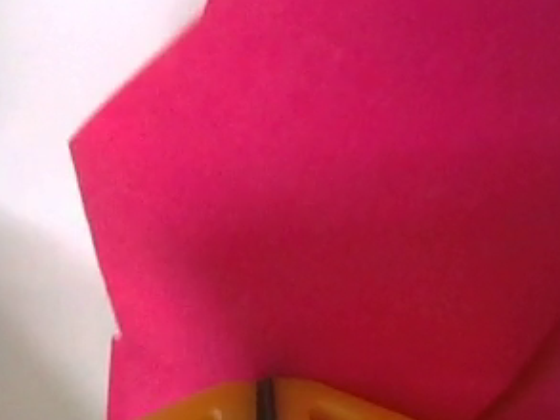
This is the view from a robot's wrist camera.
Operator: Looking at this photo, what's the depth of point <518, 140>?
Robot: 0.071 meters
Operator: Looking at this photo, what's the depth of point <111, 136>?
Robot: 0.103 meters
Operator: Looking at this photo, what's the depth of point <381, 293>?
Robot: 0.084 meters
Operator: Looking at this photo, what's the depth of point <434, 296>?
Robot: 0.081 meters
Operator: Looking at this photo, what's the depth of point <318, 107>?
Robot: 0.082 meters
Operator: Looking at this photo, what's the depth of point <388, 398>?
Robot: 0.089 meters
